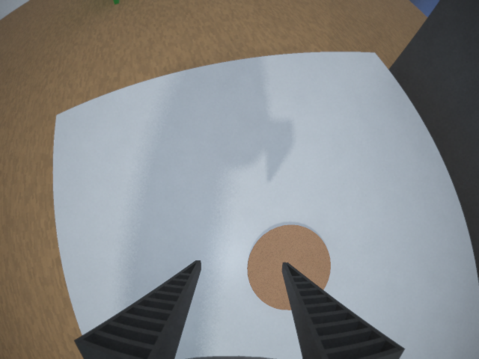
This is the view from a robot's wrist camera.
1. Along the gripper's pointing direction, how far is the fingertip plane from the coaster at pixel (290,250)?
Roughly 3.4 inches ahead of the tips.
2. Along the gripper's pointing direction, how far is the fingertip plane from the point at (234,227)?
Roughly 3.8 inches ahead of the tips.
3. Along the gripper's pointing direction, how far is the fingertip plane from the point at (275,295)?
Roughly 2.5 inches ahead of the tips.
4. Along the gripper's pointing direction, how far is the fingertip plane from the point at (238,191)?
Roughly 4.5 inches ahead of the tips.
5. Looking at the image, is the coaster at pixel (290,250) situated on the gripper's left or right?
It's right for the coaster at pixel (290,250).
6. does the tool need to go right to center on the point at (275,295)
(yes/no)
yes
